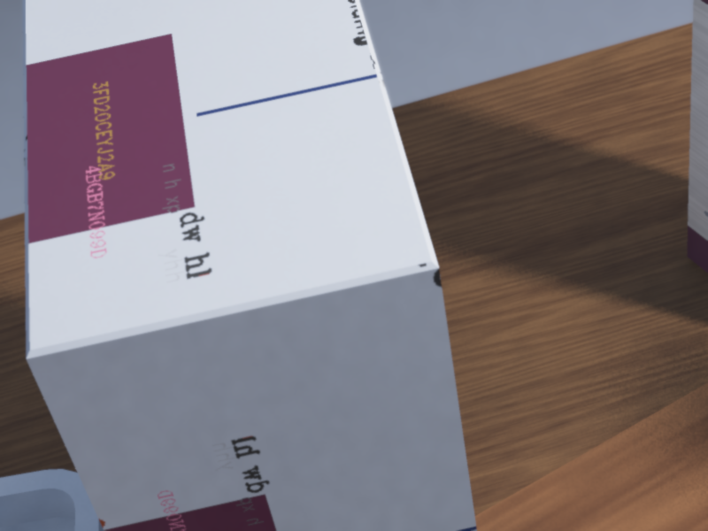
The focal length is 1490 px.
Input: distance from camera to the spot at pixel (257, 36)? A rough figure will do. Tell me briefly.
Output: It's roughly 26 cm from the lens.
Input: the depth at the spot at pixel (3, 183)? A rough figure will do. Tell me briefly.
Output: Roughly 158 cm from the viewpoint.
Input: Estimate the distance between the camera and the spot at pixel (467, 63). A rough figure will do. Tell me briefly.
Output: 161 cm.
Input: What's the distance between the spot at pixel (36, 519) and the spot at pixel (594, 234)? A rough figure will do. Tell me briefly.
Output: About 20 cm.
